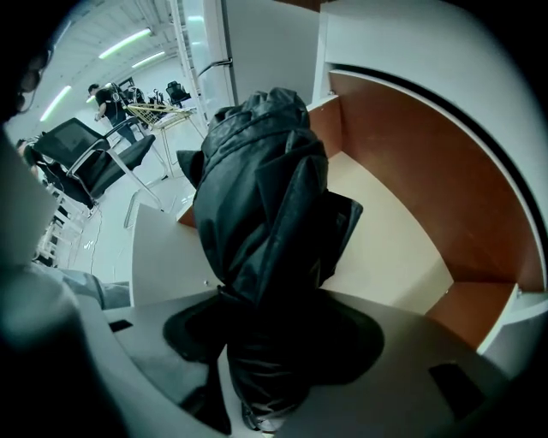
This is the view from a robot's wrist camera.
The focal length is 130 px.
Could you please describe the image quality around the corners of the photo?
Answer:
Dark, with fisheye distortion
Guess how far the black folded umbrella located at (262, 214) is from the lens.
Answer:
Around 6.9 cm.
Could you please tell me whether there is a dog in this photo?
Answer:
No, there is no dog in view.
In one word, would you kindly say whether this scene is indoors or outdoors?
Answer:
Indoors
